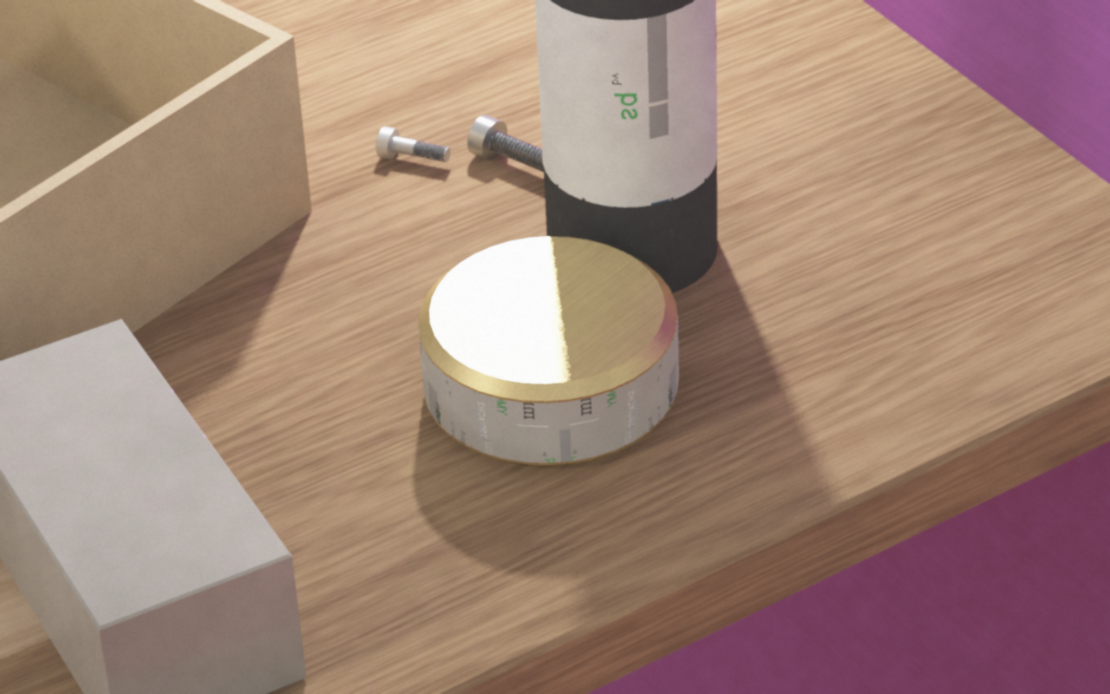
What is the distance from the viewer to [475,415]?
1067 millimetres

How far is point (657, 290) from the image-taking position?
3.574 ft

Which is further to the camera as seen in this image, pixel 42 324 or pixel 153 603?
pixel 42 324

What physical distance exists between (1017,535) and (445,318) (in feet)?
1.131

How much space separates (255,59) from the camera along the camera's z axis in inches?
44.53

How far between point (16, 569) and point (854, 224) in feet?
1.071

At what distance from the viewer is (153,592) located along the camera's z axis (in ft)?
3.155

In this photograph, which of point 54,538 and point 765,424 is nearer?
point 54,538

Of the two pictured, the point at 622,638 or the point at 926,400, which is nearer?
the point at 622,638

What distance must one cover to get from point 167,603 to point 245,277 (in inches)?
8.84

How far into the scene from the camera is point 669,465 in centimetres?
107.5

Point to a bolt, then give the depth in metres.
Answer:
(408, 147), 1.204 metres

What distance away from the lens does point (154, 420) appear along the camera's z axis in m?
1.022

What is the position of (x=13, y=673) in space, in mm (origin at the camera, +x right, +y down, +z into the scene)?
(-165, 100, 1011)

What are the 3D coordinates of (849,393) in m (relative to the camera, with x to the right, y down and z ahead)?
(0.098, 0.015, 1.099)

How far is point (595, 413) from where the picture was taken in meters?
1.060

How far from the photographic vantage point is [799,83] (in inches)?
48.81

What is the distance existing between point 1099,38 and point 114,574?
40.9 cm
